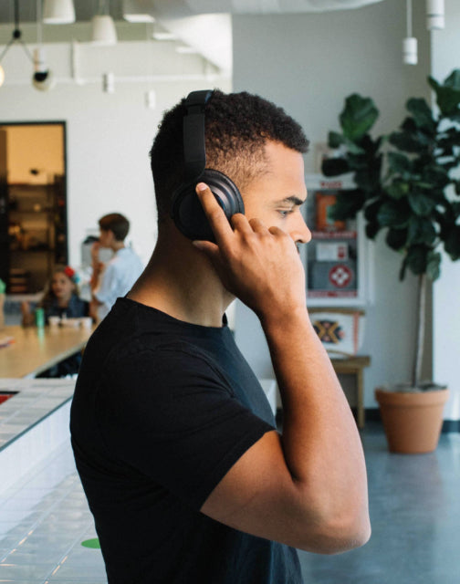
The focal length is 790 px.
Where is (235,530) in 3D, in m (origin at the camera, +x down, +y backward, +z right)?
(0.28, -0.92, 0.01)

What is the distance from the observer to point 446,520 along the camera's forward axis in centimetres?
411

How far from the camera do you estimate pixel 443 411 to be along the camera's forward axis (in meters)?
5.49

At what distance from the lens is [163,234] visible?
1.03 m

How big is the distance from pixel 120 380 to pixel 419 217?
4585 mm

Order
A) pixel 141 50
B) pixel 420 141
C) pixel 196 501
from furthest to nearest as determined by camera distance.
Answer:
pixel 141 50, pixel 420 141, pixel 196 501

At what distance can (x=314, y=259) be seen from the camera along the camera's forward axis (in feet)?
20.2

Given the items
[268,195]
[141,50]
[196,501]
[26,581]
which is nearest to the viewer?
[196,501]

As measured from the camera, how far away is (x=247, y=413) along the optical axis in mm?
833

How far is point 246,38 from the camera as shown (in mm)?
6074

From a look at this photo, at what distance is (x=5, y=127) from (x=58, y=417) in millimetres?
11321

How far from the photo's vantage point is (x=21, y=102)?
12.2 meters

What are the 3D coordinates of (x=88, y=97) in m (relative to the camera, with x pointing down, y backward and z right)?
(-2.99, -12.15, -2.16)

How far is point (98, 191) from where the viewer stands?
479 inches

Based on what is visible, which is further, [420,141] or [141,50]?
[141,50]

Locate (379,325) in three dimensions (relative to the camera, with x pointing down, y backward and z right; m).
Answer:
(0.26, -6.17, 1.16)

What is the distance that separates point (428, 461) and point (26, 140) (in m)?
9.86

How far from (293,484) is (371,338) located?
547 cm

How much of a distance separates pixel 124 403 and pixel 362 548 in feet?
10.6

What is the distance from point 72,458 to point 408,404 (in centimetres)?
354

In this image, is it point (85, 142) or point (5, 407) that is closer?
point (5, 407)

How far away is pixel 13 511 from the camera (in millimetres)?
1832

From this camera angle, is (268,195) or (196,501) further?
(268,195)
